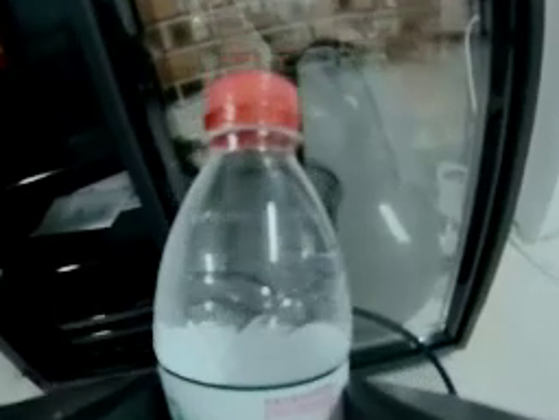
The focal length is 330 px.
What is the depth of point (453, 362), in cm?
44.2
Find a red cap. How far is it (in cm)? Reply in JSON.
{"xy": [252, 97], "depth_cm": 9.4}
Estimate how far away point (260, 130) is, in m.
0.095
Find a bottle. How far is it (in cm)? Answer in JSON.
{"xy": [252, 311], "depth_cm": 7.8}
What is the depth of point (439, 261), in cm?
39.2
